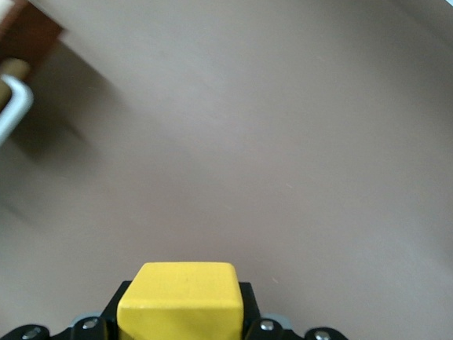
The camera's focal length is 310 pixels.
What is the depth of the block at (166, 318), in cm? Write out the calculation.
Physical size ≈ 4.8 cm
Edges: (116, 318), (243, 318)
Apparent size = 243 - 116 = 127 px
Depth = focal length · physical size / apparent size = 310 · 4.8 / 127 = 11.7 cm
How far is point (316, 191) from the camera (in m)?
0.447
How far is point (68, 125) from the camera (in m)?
0.485
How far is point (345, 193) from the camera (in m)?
0.443
